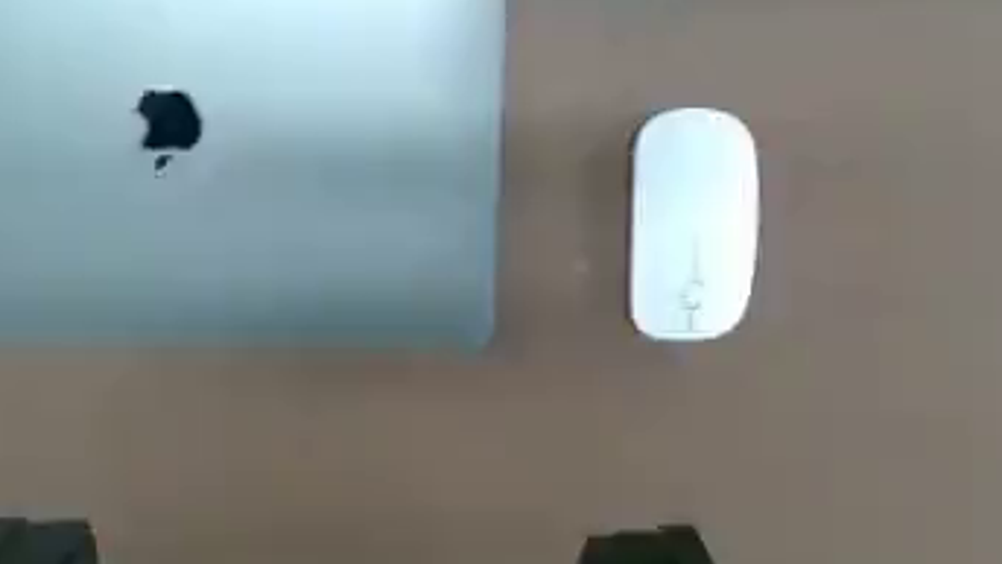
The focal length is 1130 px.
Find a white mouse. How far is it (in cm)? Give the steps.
Position in the image: (693, 226)
Opposite edges: (693, 109), (693, 340)
Size in pixels = 340 - 109 = 231 px
Real size ≈ 11.1 cm
Distance = focal length * real size / size in pixels = 1130 * 11.1 / 231 = 54.3 cm
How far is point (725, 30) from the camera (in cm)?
52.7
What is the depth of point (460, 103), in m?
0.524
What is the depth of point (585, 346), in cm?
55.4
